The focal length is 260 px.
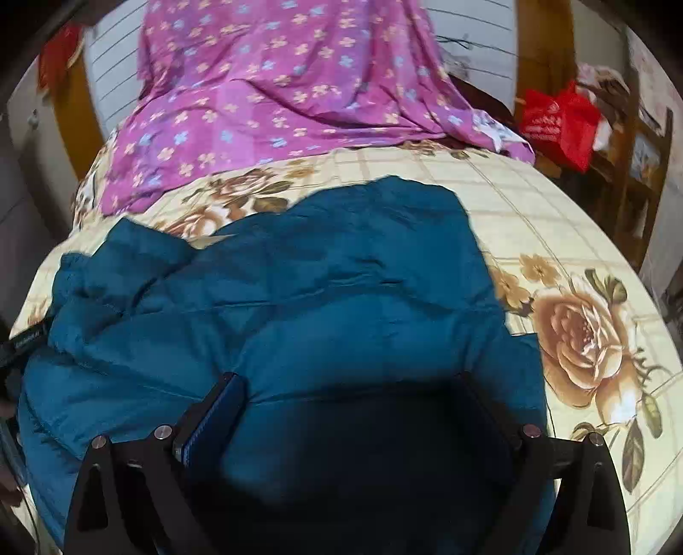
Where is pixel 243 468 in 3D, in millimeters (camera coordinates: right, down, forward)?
(-38, 64, 82)

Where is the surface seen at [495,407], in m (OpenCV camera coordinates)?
(0.052, 0.036, 0.074)

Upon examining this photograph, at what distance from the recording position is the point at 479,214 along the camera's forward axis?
0.29 m

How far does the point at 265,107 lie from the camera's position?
22.85 inches

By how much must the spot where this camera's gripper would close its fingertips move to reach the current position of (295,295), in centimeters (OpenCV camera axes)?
(-2.6, -4.0, 0.7)

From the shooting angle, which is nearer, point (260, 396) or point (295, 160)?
point (260, 396)

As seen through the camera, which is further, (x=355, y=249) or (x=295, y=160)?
(x=295, y=160)

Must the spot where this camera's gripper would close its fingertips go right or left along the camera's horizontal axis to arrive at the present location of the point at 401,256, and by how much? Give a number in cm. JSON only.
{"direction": "right", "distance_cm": 3.1}

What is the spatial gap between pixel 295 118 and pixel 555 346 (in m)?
0.80

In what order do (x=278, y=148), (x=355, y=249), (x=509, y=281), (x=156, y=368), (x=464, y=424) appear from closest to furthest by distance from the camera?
(x=464, y=424) < (x=156, y=368) < (x=355, y=249) < (x=509, y=281) < (x=278, y=148)

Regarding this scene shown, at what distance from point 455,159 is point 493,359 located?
1.550 feet

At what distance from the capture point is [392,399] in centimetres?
10.7

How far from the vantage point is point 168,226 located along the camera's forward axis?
0.36 m

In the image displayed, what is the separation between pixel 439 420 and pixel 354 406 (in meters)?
0.04

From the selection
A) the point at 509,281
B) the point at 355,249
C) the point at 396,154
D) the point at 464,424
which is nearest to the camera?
the point at 464,424

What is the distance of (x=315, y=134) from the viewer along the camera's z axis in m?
0.63

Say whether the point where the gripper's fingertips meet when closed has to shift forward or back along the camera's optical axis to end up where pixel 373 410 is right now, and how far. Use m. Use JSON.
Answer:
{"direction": "back", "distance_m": 0.025}

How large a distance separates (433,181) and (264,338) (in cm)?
36.3

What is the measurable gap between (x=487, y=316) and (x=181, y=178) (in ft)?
2.22

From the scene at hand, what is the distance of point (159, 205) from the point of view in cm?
44.4

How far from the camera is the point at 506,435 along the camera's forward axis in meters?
0.06

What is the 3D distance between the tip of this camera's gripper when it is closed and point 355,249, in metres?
0.07

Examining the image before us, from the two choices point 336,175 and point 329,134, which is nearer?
point 336,175

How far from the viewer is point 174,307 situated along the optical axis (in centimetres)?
13.1

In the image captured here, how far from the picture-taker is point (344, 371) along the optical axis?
0.11m

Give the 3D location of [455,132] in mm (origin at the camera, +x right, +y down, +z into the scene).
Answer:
(306, -463, 562)

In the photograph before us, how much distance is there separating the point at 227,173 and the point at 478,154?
1.814ft
